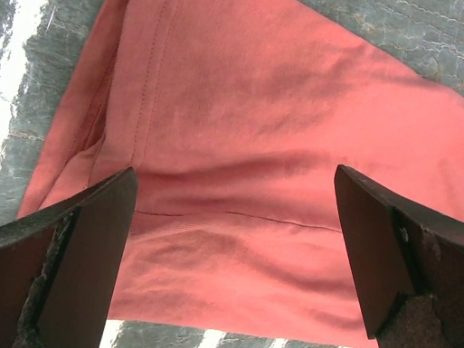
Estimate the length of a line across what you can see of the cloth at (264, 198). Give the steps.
Physical span ≈ 21.8 cm
Edge pixels: (194, 325), (356, 36)
Apparent span = sqrt((356 - 194)^2 + (325 - 36)^2) = 331 px
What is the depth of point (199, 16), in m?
0.174
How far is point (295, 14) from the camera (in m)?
0.198
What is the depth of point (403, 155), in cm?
26.5
